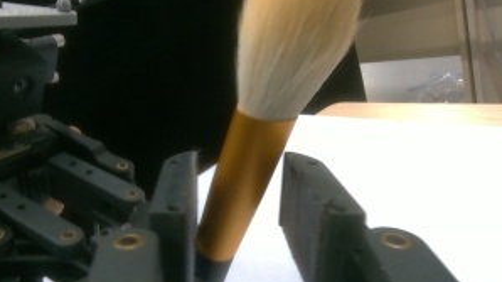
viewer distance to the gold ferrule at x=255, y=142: 0.084 metres
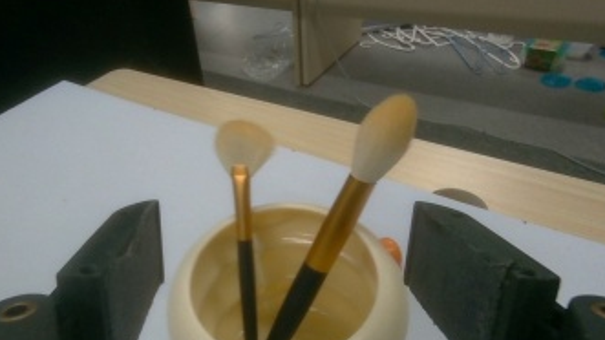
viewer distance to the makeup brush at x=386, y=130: 0.153 metres
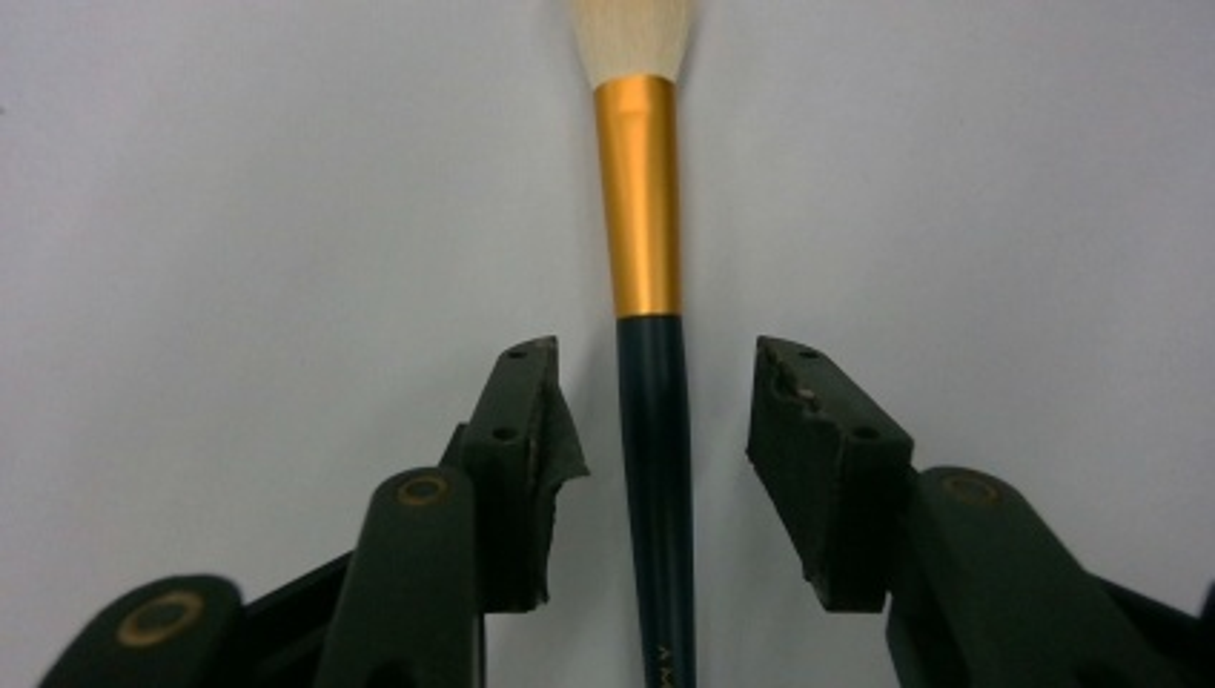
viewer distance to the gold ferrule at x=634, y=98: 0.118 metres
